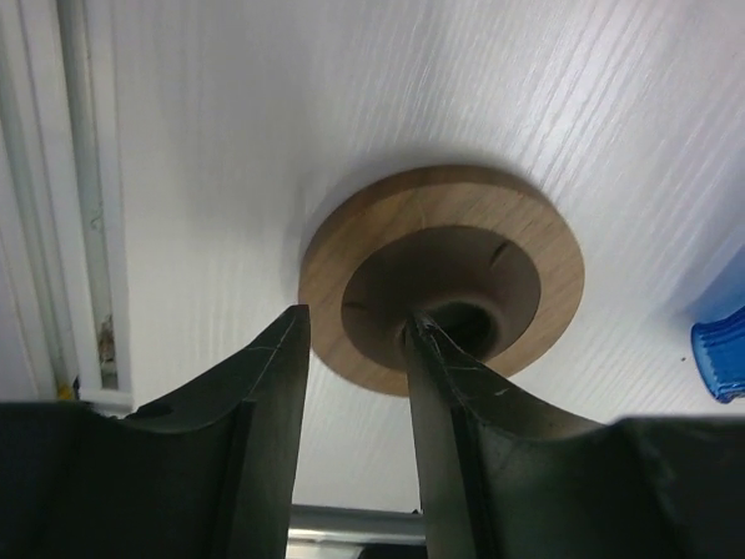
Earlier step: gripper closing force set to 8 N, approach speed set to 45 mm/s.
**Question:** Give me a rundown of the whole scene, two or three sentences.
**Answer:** Two dark gripper fingers point at a round wooden piece with a dark, funnel-like recess, lying on a white wood-grain surface. Pale tracks run down the left side and a shiny metal bar crosses the bottom. Part of a blue translucent object shows at the right edge.

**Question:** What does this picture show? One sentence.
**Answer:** A wrist-camera view of a gripper over a round wooden piece with a hollow centre, on a white grained surface.

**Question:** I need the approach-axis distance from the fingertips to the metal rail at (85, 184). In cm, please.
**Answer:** 4.6 cm

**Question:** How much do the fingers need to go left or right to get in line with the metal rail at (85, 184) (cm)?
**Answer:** Left 9.4 cm

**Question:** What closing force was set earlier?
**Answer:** The closing force was set to 8 N.

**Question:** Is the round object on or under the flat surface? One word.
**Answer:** On

